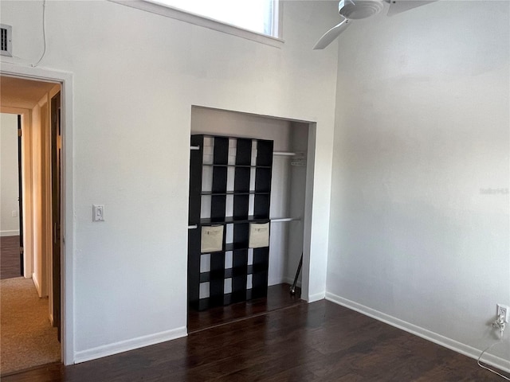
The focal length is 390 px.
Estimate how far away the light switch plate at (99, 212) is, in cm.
284.6
